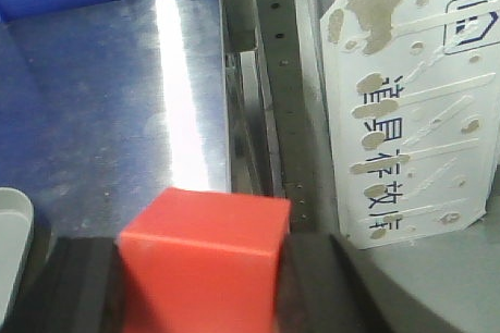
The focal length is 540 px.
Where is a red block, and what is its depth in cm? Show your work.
Pixel: (200, 253)
Endpoints: (126, 283), (274, 299)
Span in the image = sqrt((274 - 126)^2 + (299 - 283)^2) = 149 px
Actual span ≈ 3.1 cm
Depth = focal length * actual span / span in the image = 540 * 3.1 / 149 = 11.2 cm
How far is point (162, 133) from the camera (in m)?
0.400
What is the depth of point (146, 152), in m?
0.392
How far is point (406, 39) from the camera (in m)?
0.808
